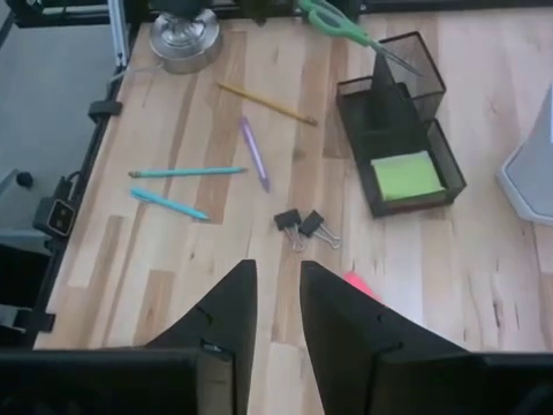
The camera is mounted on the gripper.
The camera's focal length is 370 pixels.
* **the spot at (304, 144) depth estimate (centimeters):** 56.6
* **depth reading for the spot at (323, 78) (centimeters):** 61.1
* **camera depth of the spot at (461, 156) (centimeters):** 53.7
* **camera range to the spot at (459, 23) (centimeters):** 63.1
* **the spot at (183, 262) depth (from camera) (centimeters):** 50.7
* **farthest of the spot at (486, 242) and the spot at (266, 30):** spot at (266, 30)
